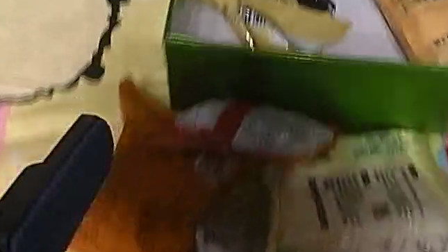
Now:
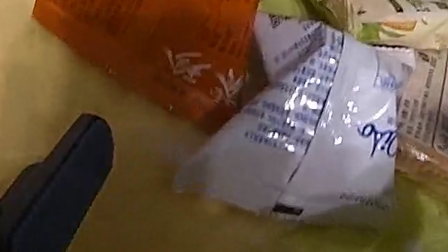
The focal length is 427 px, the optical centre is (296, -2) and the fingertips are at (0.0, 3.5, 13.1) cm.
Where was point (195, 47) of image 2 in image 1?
out of view
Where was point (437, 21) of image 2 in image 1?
[370, 231]
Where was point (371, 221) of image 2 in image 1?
out of view
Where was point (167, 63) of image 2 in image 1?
out of view
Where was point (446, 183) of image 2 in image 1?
out of view
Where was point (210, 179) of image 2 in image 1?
out of view
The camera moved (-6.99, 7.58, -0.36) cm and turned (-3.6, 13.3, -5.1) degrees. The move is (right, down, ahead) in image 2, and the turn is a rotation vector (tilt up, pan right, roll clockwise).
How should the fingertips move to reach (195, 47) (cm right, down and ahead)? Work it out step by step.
In image 1: out of view, so can't triangulate
Estimated depth ≈ 12.9 cm
Right of the camera = (x - centre x) * depth / focal length = (195 - 296) * 12.9 / 427 = -3.1 cm
Down from the camera = (y - centre y) * depth / focal length = (47 - (-2)) * 12.9 / 427 = 1.5 cm
Offset = (right, down, depth) - fingertips = (-3.1, 1.5, 12.9) - (0.0, 3.5, 13.1) = (-3.1, -2.0, -0.2) cm
Between the fingers? no
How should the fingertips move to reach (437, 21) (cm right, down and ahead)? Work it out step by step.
In image 1: (370, 231)
Lens distortion: large, but it has little effect on this depth
Corrected for the turn = (370, 231) rotated by (3.6, -13.3, 5.1) degrees = (250, 197)
Disparity in x = 250 - 437 = -187 px
Pixels from centre = 250 - 296 = -46 px
Depth = (focal length * move right - pixels from centre * move ahead) / disparity = (427 * (-6.99) - (-46) * (-0.36)) / (-187) = (-2984.73 - 16.56) / (-187) = -3001.29 / (-187) = 16.0 cm
Right of the camera ≈ 5.5 cm
Down from the camera ≈ 0.9 cm
Offset = (right, down, depth) - fingertips = (5.5, 0.9, 16.0) - (0.0, 3.5, 13.1) = (5.5, -2.6, 2.9) cm
Between the fingers? no
